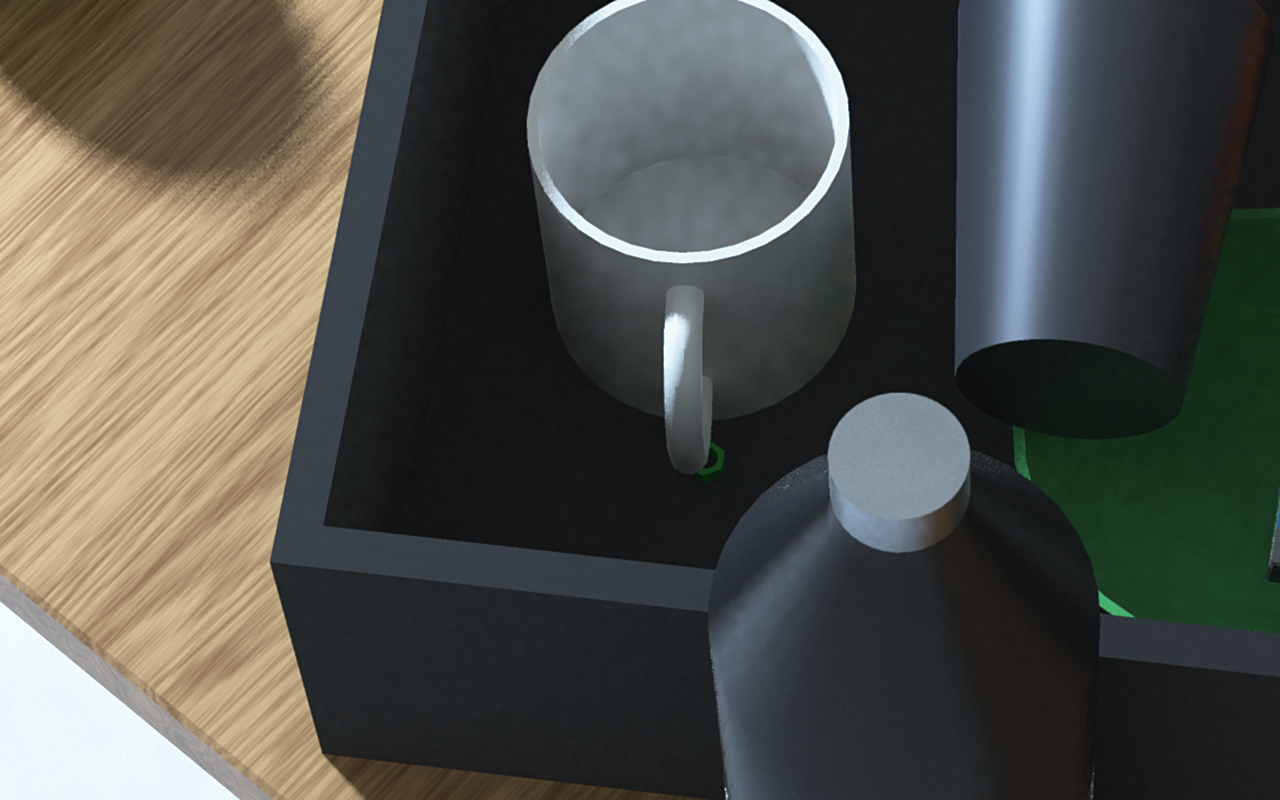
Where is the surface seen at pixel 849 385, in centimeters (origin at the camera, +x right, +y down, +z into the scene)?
(5.8, -0.4, 147.6)

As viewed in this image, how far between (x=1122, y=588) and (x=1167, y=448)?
52mm

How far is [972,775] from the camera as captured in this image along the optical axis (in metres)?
1.17

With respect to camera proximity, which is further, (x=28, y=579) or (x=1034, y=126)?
(x=28, y=579)

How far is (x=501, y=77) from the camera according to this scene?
1528mm

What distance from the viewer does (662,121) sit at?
1.49m

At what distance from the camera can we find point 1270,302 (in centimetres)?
145.5

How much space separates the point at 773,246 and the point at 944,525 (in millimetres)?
284

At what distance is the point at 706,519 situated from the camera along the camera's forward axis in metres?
1.46

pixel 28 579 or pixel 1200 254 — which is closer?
pixel 1200 254

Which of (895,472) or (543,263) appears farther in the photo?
(543,263)

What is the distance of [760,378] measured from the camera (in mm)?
1458

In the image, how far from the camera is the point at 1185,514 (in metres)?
1.45

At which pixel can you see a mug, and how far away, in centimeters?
[687,176], 150.5 centimeters

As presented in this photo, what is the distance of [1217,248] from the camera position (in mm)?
1386

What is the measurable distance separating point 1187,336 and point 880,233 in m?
0.15

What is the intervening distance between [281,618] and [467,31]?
0.17 meters

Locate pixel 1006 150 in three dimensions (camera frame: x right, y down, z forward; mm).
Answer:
(95, -65, 1378)
